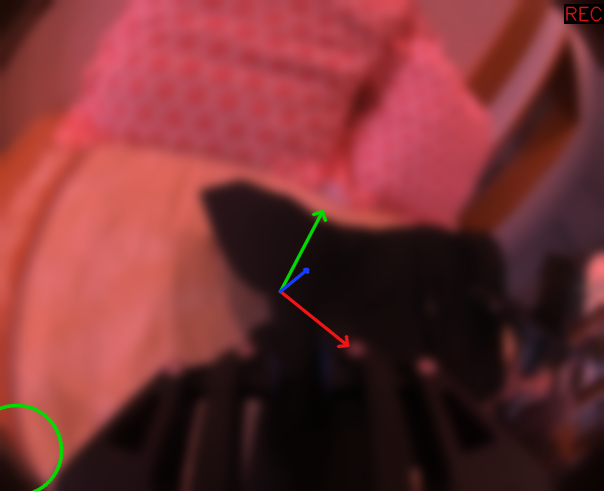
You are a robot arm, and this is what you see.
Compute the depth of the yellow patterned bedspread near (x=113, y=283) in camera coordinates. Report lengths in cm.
14.3 cm
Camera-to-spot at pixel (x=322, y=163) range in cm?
36.8 cm
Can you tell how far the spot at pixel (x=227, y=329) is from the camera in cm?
17.2 cm
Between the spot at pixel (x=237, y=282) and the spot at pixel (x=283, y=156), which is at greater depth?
the spot at pixel (x=283, y=156)
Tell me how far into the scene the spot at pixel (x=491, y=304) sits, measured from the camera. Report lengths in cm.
17.6 cm
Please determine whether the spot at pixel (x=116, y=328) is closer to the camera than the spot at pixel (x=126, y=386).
no
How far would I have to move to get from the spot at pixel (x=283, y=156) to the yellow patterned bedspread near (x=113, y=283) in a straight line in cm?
28.0 cm
